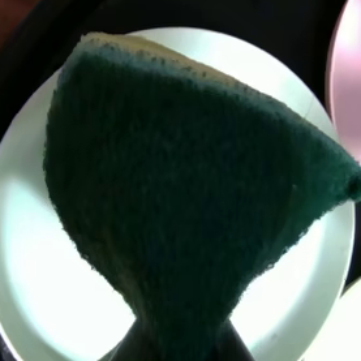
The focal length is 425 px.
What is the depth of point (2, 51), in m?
0.178
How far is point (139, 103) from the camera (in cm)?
7.6
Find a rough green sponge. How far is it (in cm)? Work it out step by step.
Pixel: (179, 181)
Opposite edges: (58, 80), (259, 273)
Span in the image = sqrt((259 - 58)^2 + (273 - 80)^2) = 279 px
Real span ≈ 5.3 cm
Depth = focal length * real span / span in the image = 425 * 5.3 / 279 = 8.1 cm
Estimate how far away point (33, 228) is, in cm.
18.8
